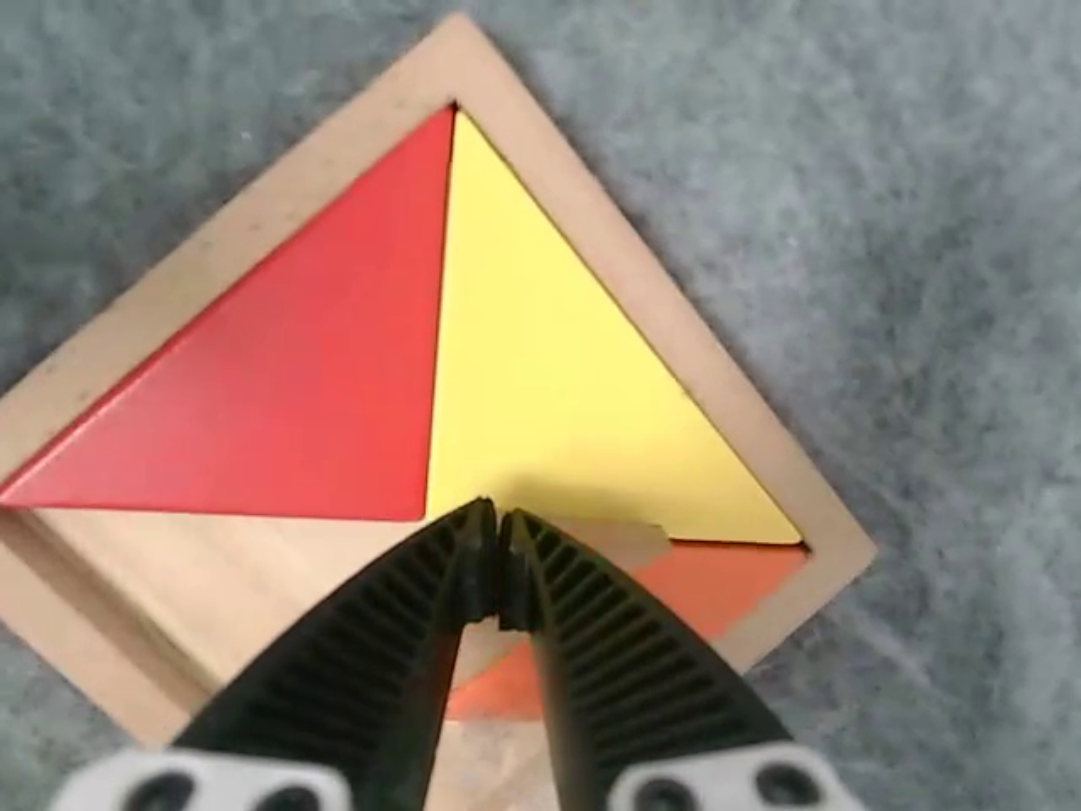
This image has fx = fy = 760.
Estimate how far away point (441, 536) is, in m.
0.117
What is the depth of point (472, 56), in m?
0.121
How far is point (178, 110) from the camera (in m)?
0.121
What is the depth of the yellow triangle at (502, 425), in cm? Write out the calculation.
Physical size ≈ 4.5 cm
Endpoints: (429, 484), (630, 325)
Apparent size = sqrt((630 - 429)^2 + (484 - 325)^2) = 256 px
Depth = focal length * physical size / apparent size = 760 * 4.5 / 256 = 13.4 cm
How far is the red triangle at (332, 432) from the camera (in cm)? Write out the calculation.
Physical size ≈ 4.8 cm
Endpoints: (219, 299), (406, 519)
Apparent size = sqrt((406 - 219)^2 + (519 - 299)^2) = 289 px
Depth = focal length * physical size / apparent size = 760 * 4.8 / 289 = 12.6 cm
